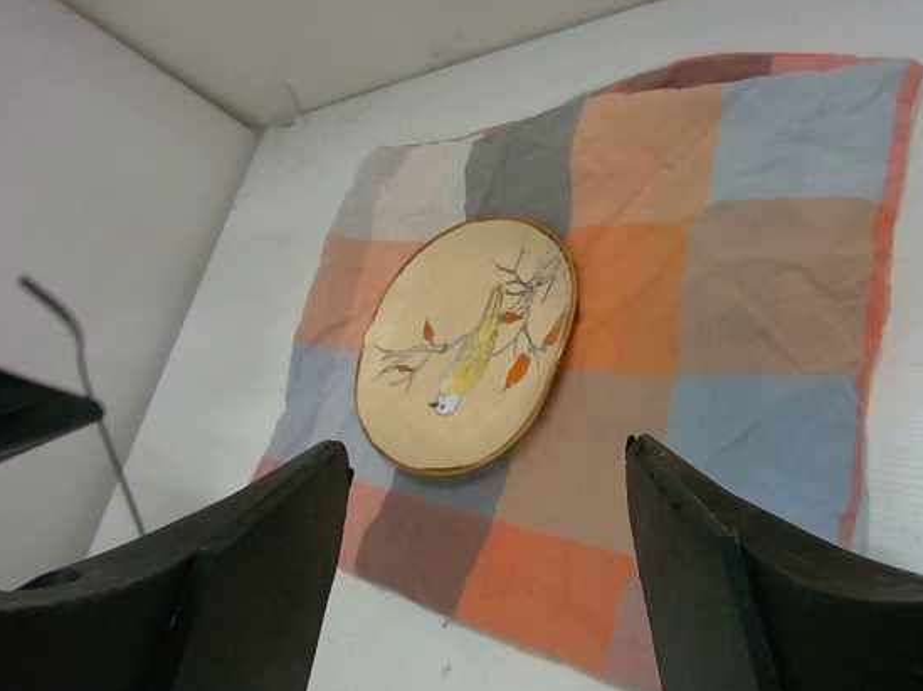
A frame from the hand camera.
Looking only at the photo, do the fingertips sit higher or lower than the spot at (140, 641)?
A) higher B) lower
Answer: A) higher
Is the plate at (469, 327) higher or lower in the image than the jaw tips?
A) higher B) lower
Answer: A) higher
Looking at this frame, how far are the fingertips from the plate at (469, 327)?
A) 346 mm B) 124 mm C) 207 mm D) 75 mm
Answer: A) 346 mm
